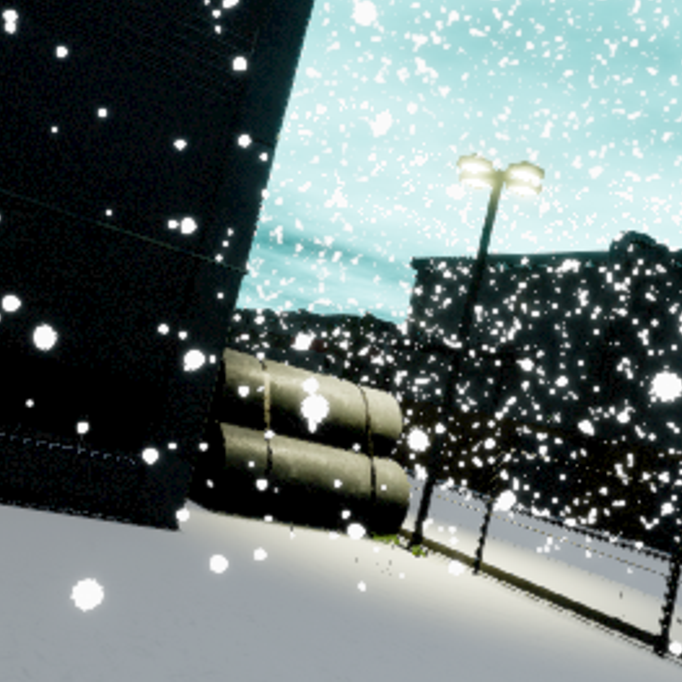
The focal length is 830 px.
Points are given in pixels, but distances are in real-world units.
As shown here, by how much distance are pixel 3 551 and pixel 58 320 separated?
4.62 metres

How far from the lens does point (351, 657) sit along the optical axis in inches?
412

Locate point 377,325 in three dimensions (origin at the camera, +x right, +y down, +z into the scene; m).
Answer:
(2.57, -1.39, 68.17)

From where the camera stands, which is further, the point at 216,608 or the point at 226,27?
the point at 226,27

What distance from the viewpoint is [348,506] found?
2070 cm

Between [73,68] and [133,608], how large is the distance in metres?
9.23

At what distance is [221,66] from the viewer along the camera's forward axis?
15551mm

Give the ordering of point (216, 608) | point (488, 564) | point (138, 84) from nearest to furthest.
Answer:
point (216, 608) < point (138, 84) < point (488, 564)

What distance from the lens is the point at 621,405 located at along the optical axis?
155 ft

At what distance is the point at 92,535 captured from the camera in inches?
518

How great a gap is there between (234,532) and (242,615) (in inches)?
238

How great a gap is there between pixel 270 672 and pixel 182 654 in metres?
0.98

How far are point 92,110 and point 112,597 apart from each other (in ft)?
27.9

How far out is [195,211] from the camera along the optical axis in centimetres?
1546

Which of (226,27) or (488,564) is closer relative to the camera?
(226,27)

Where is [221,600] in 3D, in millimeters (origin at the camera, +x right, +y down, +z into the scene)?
(-1701, 3540, 11434)

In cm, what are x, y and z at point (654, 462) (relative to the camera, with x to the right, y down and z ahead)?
(1607, 626, 4538)

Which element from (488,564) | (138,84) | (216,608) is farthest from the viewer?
(488,564)

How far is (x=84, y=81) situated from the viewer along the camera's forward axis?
14119mm

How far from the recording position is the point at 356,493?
20.8 metres

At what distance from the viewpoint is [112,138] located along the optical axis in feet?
47.5

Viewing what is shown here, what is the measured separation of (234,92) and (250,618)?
975cm
